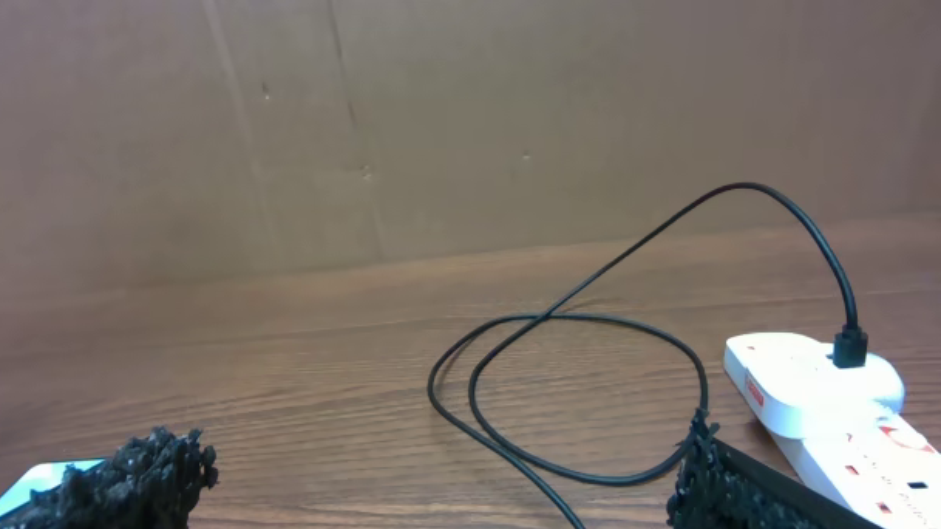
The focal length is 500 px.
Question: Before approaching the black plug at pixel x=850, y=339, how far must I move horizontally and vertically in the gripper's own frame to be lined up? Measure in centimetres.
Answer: Right: 21.7 cm, down: 6.9 cm

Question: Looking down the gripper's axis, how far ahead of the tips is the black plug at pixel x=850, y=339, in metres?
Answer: 0.157 m

